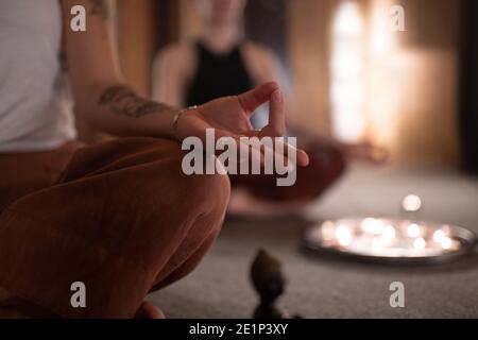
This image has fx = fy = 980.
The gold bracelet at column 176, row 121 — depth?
135.3 centimetres
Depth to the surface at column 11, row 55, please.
151.1 centimetres
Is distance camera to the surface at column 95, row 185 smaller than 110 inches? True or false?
True
